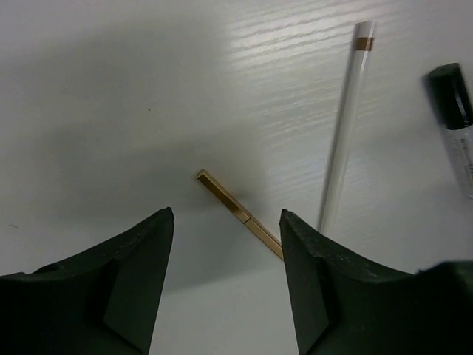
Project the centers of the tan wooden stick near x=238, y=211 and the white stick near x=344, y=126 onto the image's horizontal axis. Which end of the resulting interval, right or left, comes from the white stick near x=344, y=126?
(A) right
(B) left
A

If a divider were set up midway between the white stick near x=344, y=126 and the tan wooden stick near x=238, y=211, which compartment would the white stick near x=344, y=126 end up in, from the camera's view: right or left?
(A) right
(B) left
A

